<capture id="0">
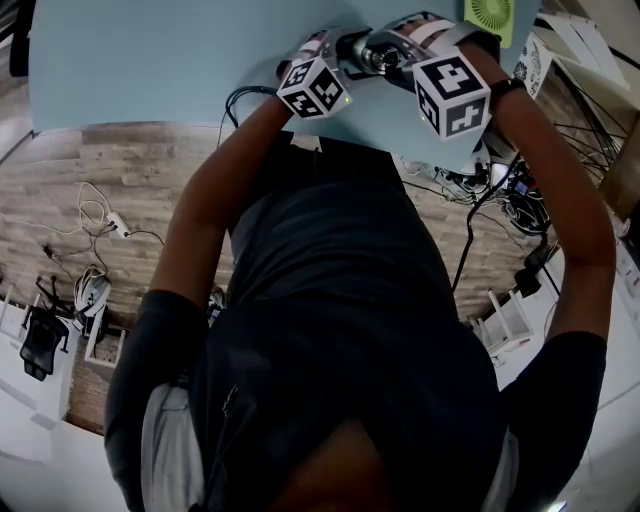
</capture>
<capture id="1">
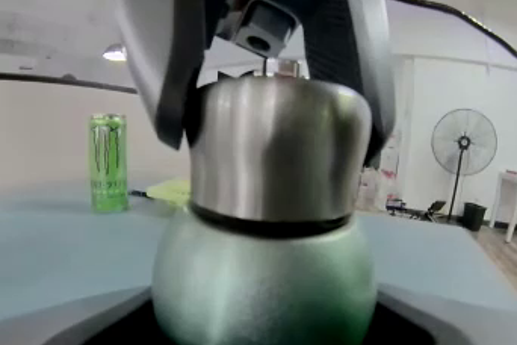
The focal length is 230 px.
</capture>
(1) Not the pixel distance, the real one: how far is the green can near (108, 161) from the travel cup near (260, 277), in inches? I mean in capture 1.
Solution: 12.8 inches
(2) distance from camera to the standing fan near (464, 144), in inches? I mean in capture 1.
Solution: 85.0 inches from the camera.
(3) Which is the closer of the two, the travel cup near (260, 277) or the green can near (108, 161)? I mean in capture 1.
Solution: The closer one is the travel cup.
